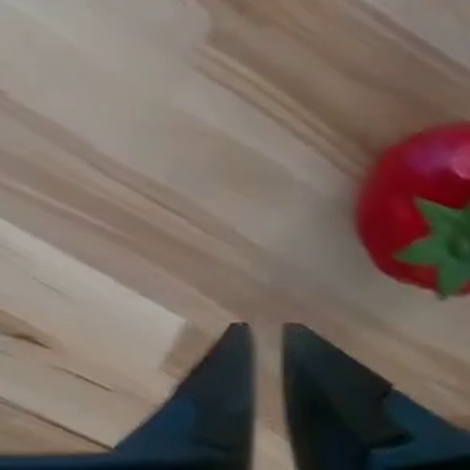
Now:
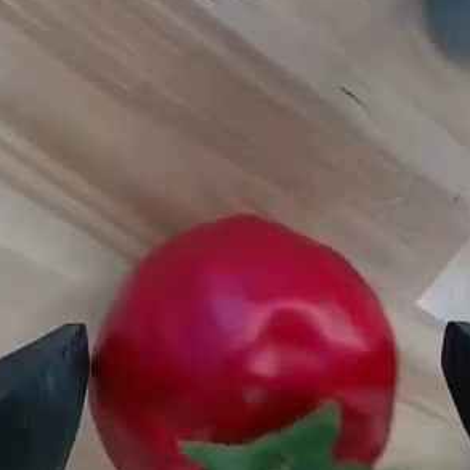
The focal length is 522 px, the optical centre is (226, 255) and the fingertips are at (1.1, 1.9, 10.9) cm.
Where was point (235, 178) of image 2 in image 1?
[413, 119]
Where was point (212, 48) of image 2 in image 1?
[399, 42]
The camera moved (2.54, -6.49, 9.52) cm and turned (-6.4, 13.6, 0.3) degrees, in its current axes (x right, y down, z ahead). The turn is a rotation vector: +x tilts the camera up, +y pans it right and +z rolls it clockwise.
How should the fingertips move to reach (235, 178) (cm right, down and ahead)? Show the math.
In image 1: (413, 119)
Lens distortion: small
Without the rotation = (413, 119) rotated by (6.4, -13.6, -0.3) degrees = (285, 63)
Parallax in y = 63 − 178 = -115 px
Pixels from centre = 63 − 255 = -192 px
Depth = (focal length × move down − pixels from centre × move ahead) ÷ parallax = (522 × (-6.49) − (-192) × 9.52) ÷ (-115) = (-3387.78 − (-1827.84)) ÷ (-115) = -1559.94 ÷ (-115) = 13.6 cm
Right of the camera = (x − centre x) × depth ÷ focal length = (235 − 226) × 13.6 ÷ 522 = 0.2 cm
Down from the camera = (y − centre y) × depth ÷ focal length = (178 − 255) × 13.6 ÷ 522 = -2.0 cm
Offset = (right, down, depth) − fingertips = (0.2, -2.0, 13.6) − (1.1, 1.9, 10.9) = (-0.9, -3.9, 2.7) cm
If I closed now, would that point be between the fingertips? no
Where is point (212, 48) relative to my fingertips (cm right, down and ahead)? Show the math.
In image 1: (399, 42)
Lens distortion: small
Without the rotation = (399, 42) rotated by (6.4, -13.6, -0.3) degrees = (273, -18)
Parallax in y = -18 − 48 = -66 px
Pixels from centre = -18 − 255 = -273 px
Depth = (focal length × move down − pixels from centre × move ahead) ÷ parallax = (522 × (-6.49) − (-273) × 9.52) ÷ (-66) = (-3387.78 − (-2598.96)) ÷ (-66) = -788.82 ÷ (-66) = 12.0 cm
Right of the camera = (x − centre x) × depth ÷ focal length = (212 − 226) × 12.0 ÷ 522 = -0.3 cm
Down from the camera = (y − centre y) × depth ÷ focal length = (48 − 255) × 12.0 ÷ 522 = -4.8 cm
Offset = (right, down, depth) − fingertips = (-0.3, -4.8, 12.0) − (1.1, 1.9, 10.9) = (-1.4, -6.7, 1.1) cm
If I closed now, would that point be between the fingertips? no
